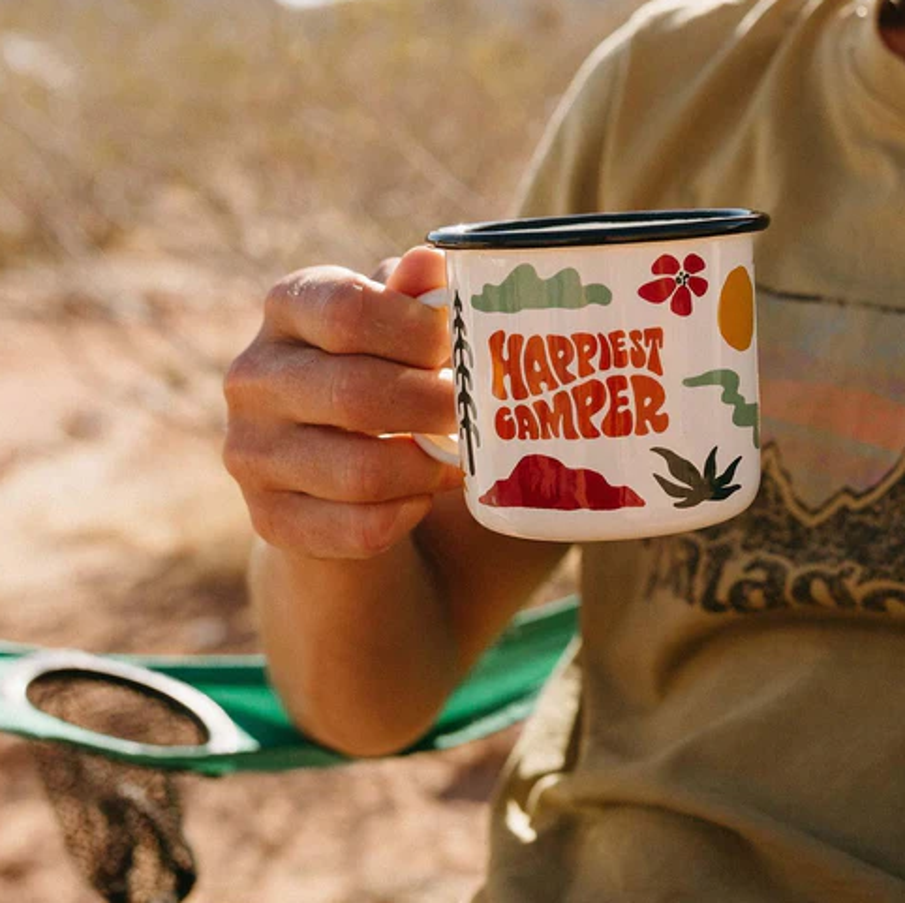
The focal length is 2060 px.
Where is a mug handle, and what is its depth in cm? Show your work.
Pixel: (438, 442)
Endpoints: (434, 290), (442, 462)
Size in the image = sqrt((442 - 434)^2 + (462 - 290)^2) = 172 px
Actual size ≈ 5.0 cm
Distance from the camera = focal length * actual size / size in the image = 2060 * 5.0 / 172 = 59.9 cm
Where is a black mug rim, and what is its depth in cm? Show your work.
Pixel: (599, 229)
Endpoints: (427, 237), (768, 218)
Size in the image = sqrt((768 - 427)^2 + (237 - 218)^2) = 342 px
Actual size ≈ 8.6 cm
Distance from the camera = focal length * actual size / size in the image = 2060 * 8.6 / 342 = 51.8 cm
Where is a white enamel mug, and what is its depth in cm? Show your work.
Pixel: (603, 370)
Endpoints: (588, 539), (618, 216)
Size in the image = sqrt((618 - 588)^2 + (539 - 216)^2) = 324 px
Actual size ≈ 8.3 cm
Distance from the camera = focal length * actual size / size in the image = 2060 * 8.3 / 324 = 52.8 cm
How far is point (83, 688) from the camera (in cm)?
86.1
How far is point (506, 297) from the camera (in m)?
0.53
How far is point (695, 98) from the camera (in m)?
0.69
